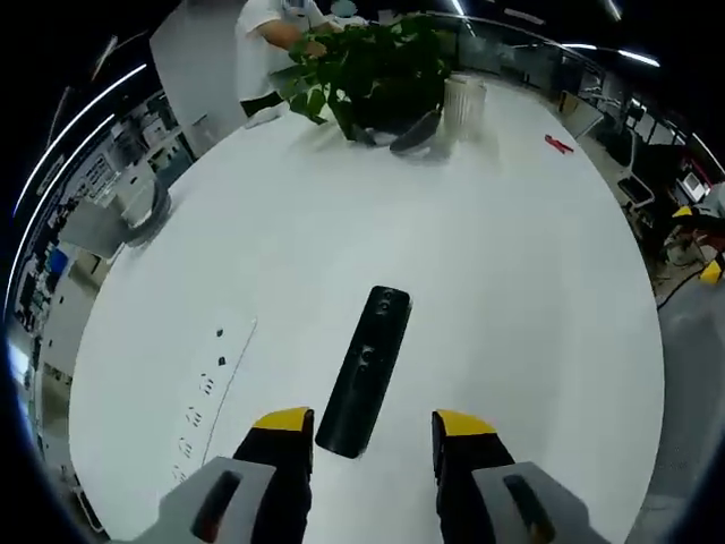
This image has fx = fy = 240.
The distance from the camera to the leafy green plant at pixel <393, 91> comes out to twelve inches.
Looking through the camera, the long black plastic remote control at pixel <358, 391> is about seven inches away.
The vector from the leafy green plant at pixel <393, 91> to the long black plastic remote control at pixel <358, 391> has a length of seventeen inches.
